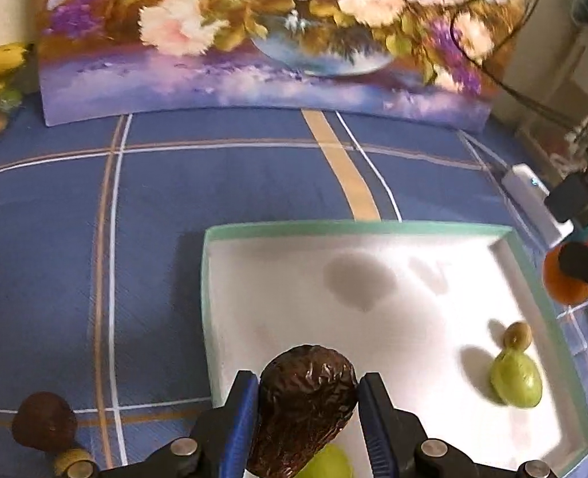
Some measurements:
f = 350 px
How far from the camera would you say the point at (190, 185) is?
The point at (190, 185) sits about 11.0in away.
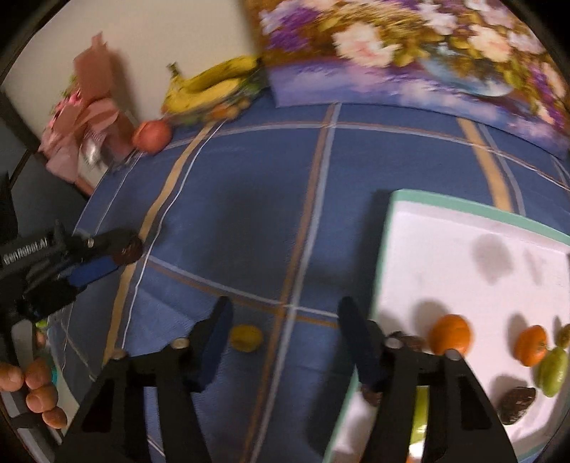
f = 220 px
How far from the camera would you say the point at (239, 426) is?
The point at (239, 426) sits about 5.5in away.
